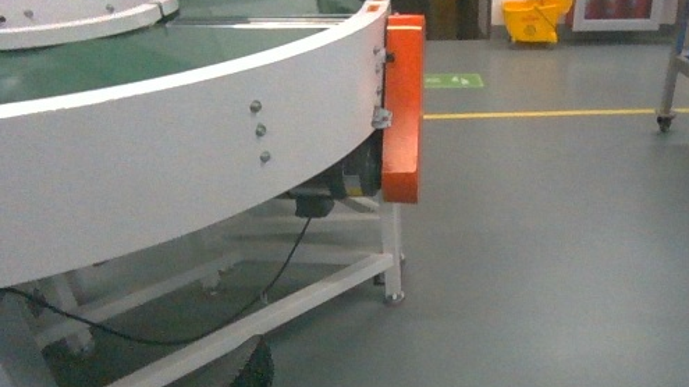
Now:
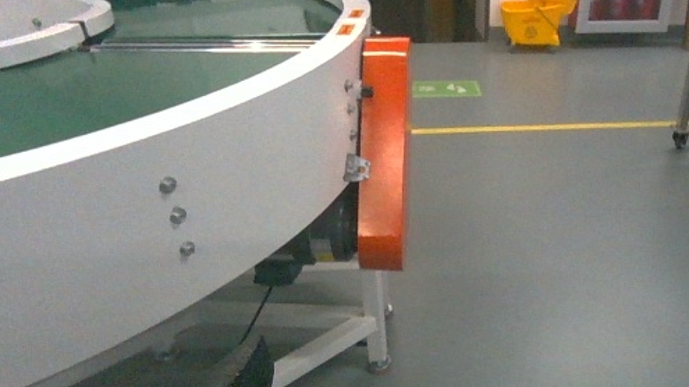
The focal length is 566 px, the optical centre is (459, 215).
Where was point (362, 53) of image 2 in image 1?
[386, 27]
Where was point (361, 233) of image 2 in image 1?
[384, 170]
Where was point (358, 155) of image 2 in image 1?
[382, 107]
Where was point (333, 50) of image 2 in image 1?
[365, 21]
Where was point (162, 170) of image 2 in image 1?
[252, 95]
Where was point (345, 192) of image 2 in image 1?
[372, 138]
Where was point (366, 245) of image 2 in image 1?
[389, 180]
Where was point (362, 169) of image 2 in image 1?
[386, 118]
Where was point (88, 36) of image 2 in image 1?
[163, 15]
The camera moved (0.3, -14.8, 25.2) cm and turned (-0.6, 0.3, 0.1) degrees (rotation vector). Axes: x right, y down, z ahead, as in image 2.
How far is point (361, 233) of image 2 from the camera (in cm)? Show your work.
Same point in image 1: (384, 170)
Lens distortion: small
Without the rotation = (384, 170) rotated by (0.6, -0.3, -0.1) degrees = (381, 164)
Disparity in y = 164 - 233 = -69 px
Pixels from centre = 164 - 215 = -51 px
Depth = (focal length * move down - pixels from centre * move ahead) / disparity = (566 * (-14.8) - (-51) * 25.2) / (-69) = (-8376.8 - (-1285.2)) / (-69) = -7091.6 / (-69) = 102.8 cm
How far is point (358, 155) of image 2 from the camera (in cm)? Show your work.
Same point in image 1: (382, 107)
Lens distortion: small
Without the rotation = (382, 107) rotated by (0.6, -0.3, -0.1) degrees = (379, 101)
Disparity in y = 101 - 155 = -54 px
Pixels from centre = 101 - 215 = -114 px
Depth = (focal length * move down - pixels from centre * move ahead) / disparity = (566 * (-14.8) - (-114) * 25.2) / (-54) = (-8376.8 - (-2872.8)) / (-54) = -5504 / (-54) = 101.9 cm
